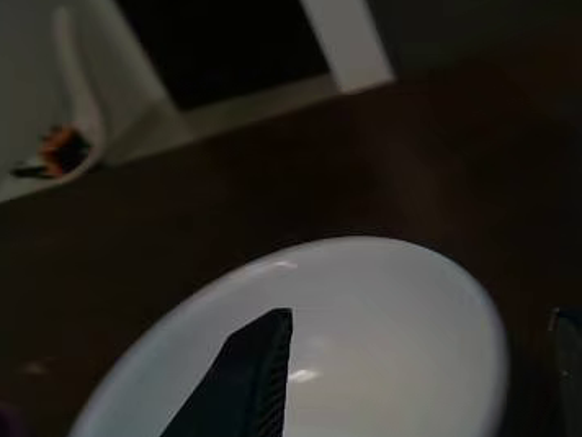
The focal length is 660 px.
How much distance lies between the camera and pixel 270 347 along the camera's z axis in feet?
0.29

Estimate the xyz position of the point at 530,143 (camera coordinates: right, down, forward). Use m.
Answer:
(0.118, -0.037, 0.320)

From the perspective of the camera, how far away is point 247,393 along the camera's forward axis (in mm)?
79

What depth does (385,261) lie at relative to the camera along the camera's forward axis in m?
0.23

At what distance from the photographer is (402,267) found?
218 mm

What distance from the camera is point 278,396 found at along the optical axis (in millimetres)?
90

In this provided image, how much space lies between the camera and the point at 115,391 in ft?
0.79

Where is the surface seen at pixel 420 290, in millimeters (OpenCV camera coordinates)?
(42, 23, 211)

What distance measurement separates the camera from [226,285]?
25.6cm

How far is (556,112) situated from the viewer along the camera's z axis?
33.1 centimetres

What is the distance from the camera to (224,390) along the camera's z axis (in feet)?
0.27
